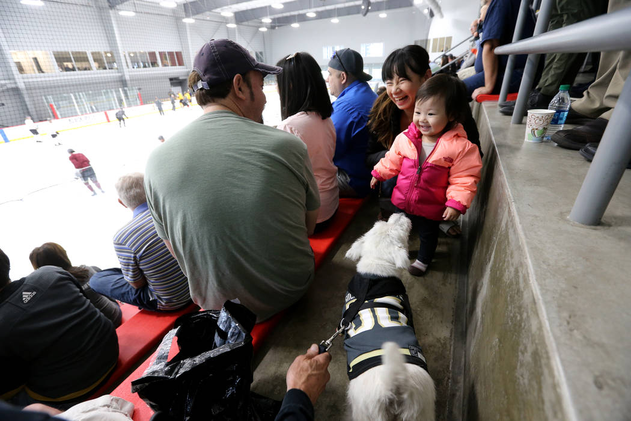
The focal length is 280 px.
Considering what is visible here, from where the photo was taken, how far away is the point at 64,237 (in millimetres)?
5180

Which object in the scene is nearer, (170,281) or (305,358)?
(305,358)

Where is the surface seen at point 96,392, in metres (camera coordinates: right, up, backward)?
(-1.11, -0.92, -1.40)

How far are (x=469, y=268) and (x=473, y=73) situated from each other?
2985 mm

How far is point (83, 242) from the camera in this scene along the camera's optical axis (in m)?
5.04

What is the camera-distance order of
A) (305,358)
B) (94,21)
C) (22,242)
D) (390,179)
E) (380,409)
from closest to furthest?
(380,409) → (305,358) → (390,179) → (22,242) → (94,21)

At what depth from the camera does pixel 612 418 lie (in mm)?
274

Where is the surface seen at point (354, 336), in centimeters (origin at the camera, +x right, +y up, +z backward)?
(13, -41, -89)

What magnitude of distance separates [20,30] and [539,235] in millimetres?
13970

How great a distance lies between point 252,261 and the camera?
3.34 ft

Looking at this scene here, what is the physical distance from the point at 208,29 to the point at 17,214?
11829mm

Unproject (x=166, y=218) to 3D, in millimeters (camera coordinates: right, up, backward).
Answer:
(-519, -28, -962)

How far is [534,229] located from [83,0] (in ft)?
48.7

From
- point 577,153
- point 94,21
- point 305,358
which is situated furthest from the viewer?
point 94,21

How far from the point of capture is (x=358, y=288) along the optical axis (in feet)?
3.38

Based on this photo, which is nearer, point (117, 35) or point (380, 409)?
point (380, 409)

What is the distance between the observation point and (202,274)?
102cm

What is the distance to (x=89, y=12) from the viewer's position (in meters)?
10.2

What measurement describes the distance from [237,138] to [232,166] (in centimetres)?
10

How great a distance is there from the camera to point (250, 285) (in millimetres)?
1056

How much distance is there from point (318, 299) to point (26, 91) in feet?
42.2

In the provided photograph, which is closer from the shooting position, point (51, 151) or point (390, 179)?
point (390, 179)

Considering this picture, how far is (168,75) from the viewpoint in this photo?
45.9 feet
